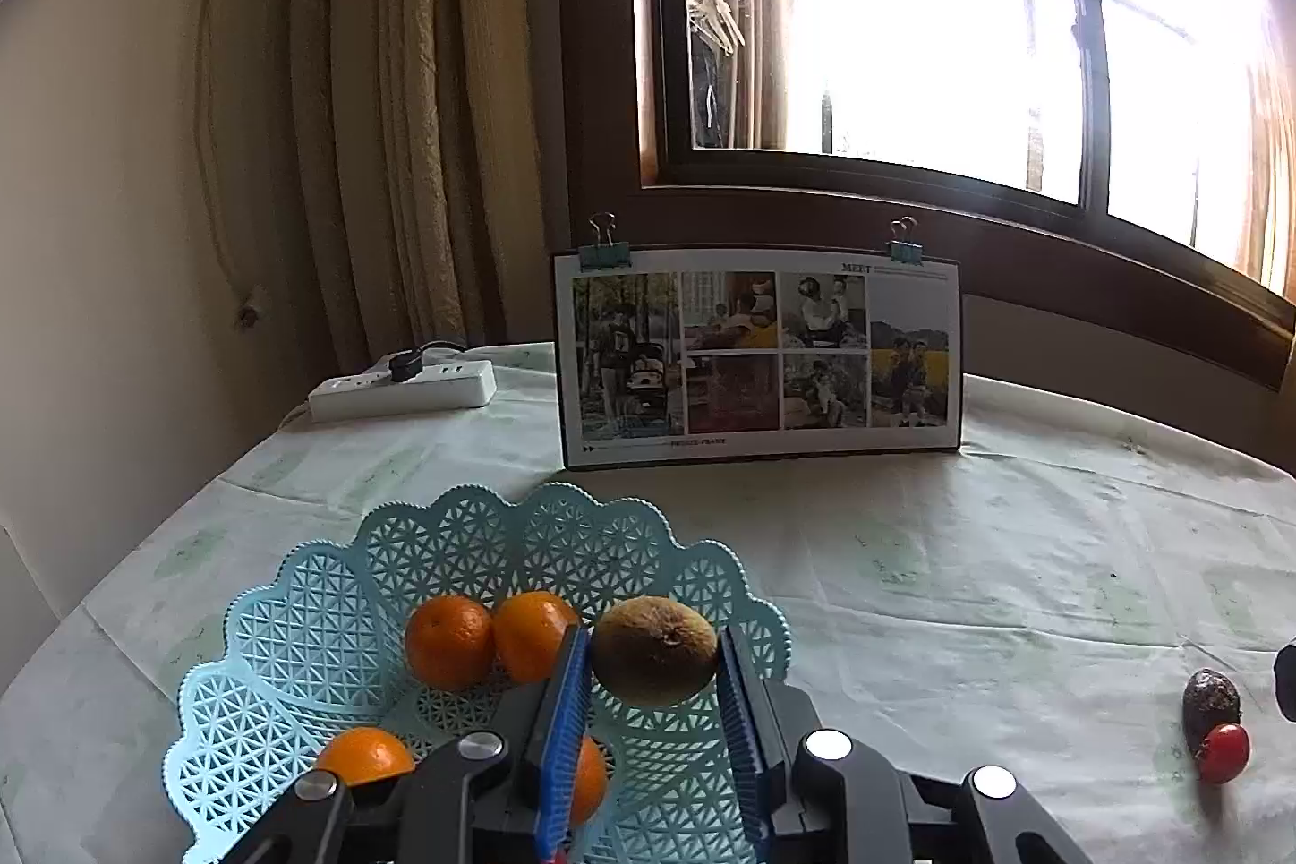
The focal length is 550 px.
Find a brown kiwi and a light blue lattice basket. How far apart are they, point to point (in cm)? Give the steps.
Brown kiwi: pixel (654, 651), depth ≈ 10.9 cm
Light blue lattice basket: pixel (298, 582), depth ≈ 20.0 cm
Offset in the image plane ≈ 15.1 cm
Depth offset = 20.0 − 10.9 = 9.1 cm
Straight-line distance = √(offset in the image plane² + depth offset²) = √(15.1² + 9.1²) = 17.6 cm
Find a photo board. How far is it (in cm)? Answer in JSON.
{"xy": [759, 367], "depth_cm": 34.8}
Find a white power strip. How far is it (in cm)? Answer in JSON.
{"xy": [405, 385], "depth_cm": 44.7}
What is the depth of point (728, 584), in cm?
19.3
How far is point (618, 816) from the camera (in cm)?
16.5
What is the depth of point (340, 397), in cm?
44.8
